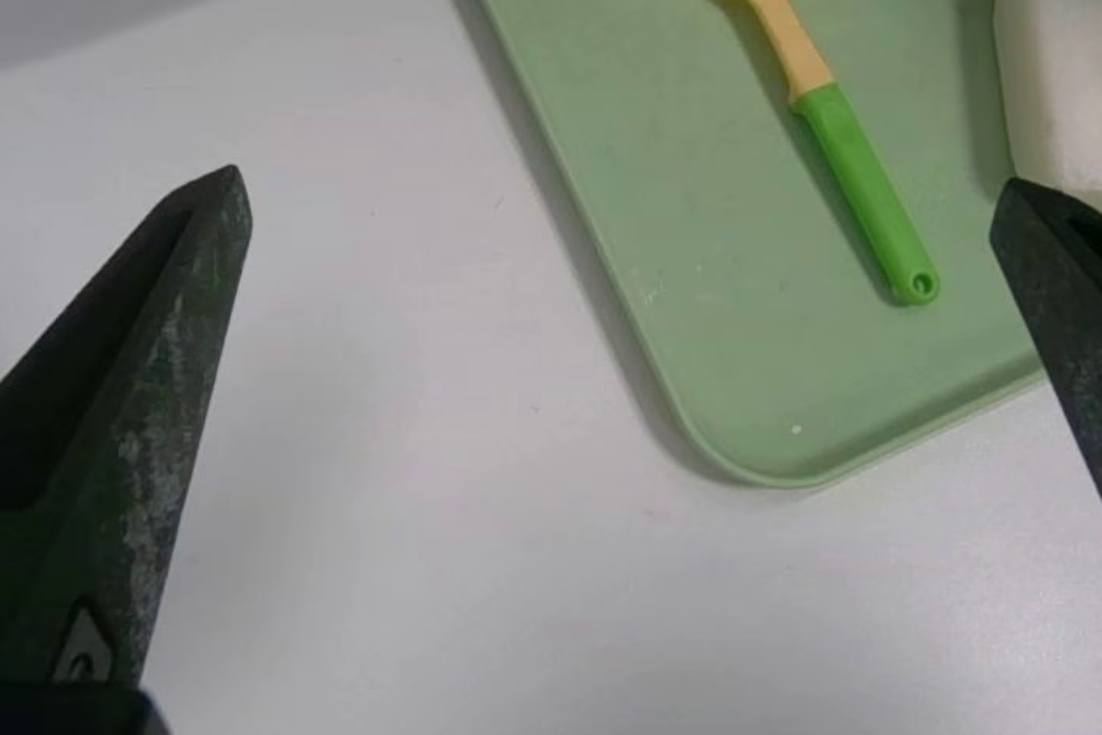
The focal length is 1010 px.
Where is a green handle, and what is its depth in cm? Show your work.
Pixel: (822, 106)
Edge pixels: (812, 90), (927, 302)
Apparent size = sqrt((927 - 812)^2 + (302 - 90)^2) = 241 px
Real size ≈ 7.6 cm
Depth = focal length * real size / apparent size = 1010 * 7.6 / 241 = 31.9 cm
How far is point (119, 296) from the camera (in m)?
0.097
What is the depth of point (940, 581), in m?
0.293
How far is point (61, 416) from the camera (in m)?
0.082
